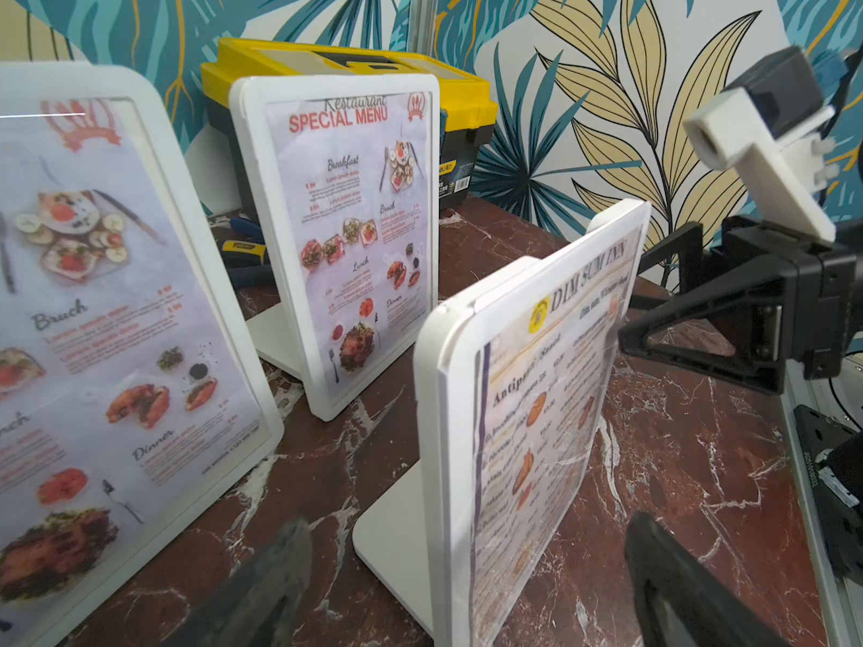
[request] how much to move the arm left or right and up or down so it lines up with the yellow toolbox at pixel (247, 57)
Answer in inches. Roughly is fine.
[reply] left by 8, up by 6
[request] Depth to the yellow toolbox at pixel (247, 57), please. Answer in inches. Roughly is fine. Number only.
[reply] 13
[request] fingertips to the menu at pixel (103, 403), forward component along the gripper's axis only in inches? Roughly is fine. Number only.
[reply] 3
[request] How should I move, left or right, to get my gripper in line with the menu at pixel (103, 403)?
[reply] left
